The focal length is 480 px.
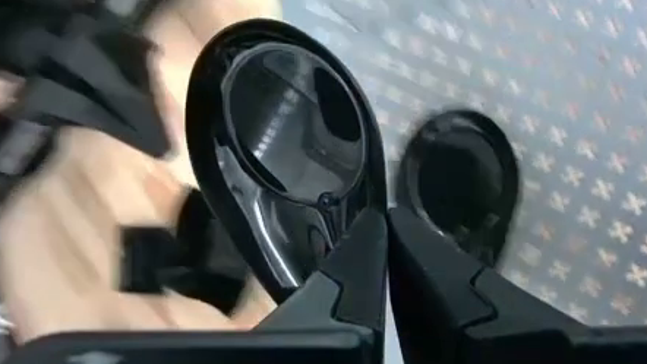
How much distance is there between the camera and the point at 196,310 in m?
0.435

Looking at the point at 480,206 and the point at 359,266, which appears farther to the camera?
the point at 480,206

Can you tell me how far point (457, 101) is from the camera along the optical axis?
7.56 inches

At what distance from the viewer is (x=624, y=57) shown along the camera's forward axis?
0.163 meters

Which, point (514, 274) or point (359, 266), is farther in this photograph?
point (514, 274)

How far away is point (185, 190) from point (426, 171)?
306 mm

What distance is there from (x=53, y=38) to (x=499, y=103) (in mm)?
232

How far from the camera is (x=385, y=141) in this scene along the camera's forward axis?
0.207 meters

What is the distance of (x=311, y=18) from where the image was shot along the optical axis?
232 mm

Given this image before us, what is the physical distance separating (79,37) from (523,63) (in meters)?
0.222

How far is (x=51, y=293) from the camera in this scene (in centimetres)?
52.0

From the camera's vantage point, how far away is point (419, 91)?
20.2 centimetres

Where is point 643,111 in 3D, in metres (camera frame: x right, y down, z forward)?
(0.113, -0.025, 0.159)

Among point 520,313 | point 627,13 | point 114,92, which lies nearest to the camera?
point 520,313

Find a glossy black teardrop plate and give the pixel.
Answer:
[281,133]

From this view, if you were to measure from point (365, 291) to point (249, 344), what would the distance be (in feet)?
0.115

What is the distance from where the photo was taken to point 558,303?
169 mm

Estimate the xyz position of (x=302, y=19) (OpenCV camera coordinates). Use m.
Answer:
(-0.010, -0.081, 0.234)
